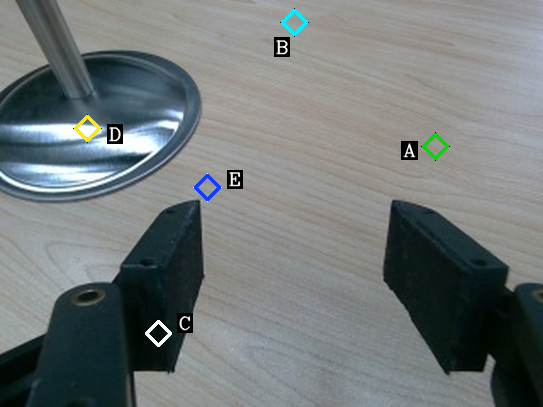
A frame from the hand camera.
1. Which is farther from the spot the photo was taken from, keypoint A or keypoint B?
keypoint B
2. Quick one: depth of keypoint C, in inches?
about 2.8in
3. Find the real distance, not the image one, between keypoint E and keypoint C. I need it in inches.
about 5.6in
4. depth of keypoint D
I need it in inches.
about 8.8in
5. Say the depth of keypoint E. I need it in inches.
about 8.3in
